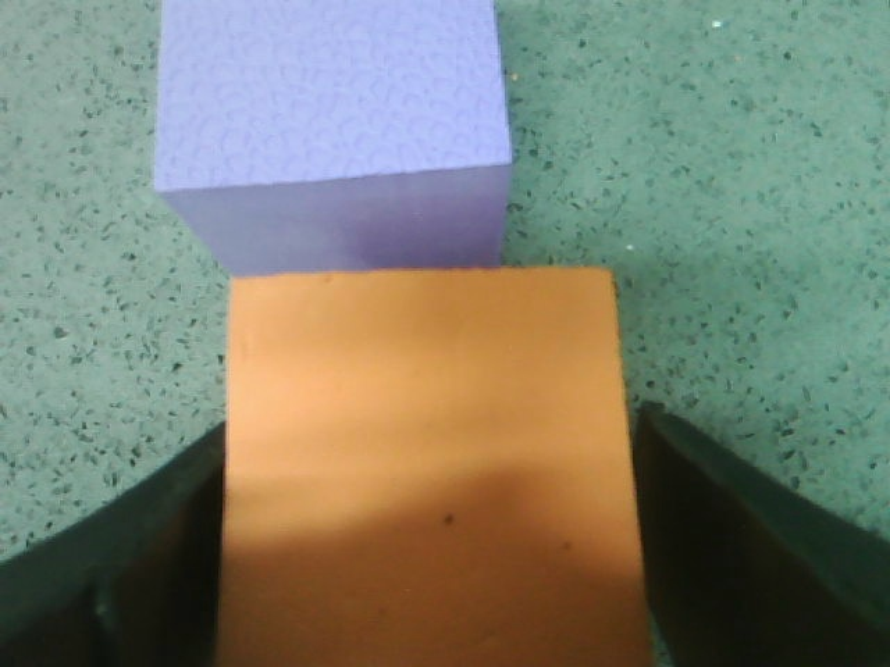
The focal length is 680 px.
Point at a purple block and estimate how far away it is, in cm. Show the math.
Location: (335, 132)
Edges: (157, 137), (508, 137)
Span in the image = 508 - 157 = 351 px
Real span ≈ 5.8 cm
Distance from the camera = focal length * real span / span in the image = 680 * 5.8 / 351 = 11.2 cm
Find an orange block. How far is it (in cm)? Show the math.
Location: (431, 510)
Edges: (227, 467), (630, 467)
Span in the image = 630 - 227 = 403 px
Real span ≈ 5.3 cm
Distance from the camera = focal length * real span / span in the image = 680 * 5.3 / 403 = 8.9 cm
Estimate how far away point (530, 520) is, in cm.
9.0
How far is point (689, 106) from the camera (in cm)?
18.2
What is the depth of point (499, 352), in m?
0.096
